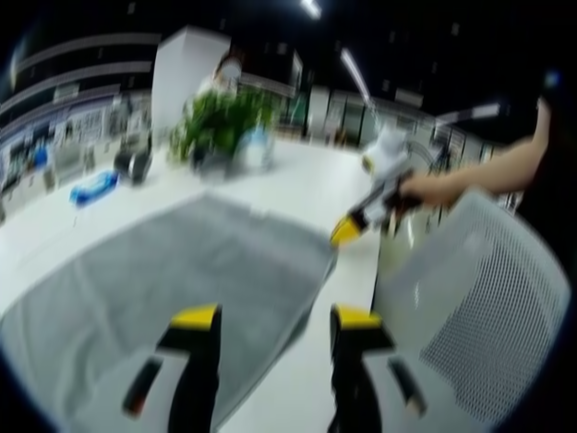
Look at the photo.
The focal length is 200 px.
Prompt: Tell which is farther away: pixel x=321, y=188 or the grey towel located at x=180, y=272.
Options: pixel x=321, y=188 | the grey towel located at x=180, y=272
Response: pixel x=321, y=188

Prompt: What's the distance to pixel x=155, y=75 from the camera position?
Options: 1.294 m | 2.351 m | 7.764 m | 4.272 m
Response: 2.351 m

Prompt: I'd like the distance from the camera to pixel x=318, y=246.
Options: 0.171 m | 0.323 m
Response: 0.323 m

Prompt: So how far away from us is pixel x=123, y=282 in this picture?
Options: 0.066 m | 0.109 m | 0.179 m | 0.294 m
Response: 0.179 m

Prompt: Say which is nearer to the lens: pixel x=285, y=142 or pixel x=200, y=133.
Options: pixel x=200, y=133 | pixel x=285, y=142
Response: pixel x=200, y=133

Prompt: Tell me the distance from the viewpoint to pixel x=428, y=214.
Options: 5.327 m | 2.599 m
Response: 2.599 m

